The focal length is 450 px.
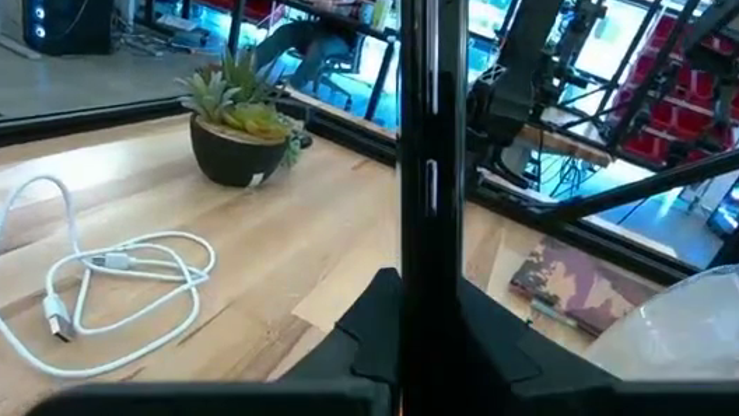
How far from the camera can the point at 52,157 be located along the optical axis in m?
0.43

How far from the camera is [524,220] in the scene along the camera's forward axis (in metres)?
0.63

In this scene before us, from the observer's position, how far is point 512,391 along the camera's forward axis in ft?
0.20

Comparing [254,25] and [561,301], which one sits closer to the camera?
[561,301]

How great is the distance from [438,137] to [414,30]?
0.061ft

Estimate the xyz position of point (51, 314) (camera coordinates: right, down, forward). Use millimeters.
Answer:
(-186, 62, 267)

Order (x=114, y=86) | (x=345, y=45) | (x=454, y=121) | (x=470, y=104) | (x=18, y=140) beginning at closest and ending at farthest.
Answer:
(x=454, y=121) < (x=18, y=140) < (x=470, y=104) < (x=114, y=86) < (x=345, y=45)

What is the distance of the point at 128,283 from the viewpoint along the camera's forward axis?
12.49 inches

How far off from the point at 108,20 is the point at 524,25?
3828 millimetres

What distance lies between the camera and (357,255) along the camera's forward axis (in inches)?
17.35

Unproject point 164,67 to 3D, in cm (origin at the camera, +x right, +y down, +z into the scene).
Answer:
(-165.8, -113.3, 372.3)

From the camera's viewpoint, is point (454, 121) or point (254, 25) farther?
point (254, 25)

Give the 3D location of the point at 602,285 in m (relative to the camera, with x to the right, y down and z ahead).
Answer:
(0.262, 0.086, 0.500)

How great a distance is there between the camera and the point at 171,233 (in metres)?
0.38

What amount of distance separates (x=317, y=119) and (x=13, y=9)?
12.388 ft

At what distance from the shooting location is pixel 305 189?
536 millimetres

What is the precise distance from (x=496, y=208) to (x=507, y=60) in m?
0.20

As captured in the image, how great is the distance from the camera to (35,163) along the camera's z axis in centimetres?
41.8

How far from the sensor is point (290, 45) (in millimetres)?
3710

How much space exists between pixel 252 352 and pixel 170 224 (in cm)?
16.0

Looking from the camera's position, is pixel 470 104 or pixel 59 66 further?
pixel 59 66

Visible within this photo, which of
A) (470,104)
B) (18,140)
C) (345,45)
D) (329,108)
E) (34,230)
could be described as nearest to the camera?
(34,230)

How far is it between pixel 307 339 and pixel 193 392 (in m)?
0.30
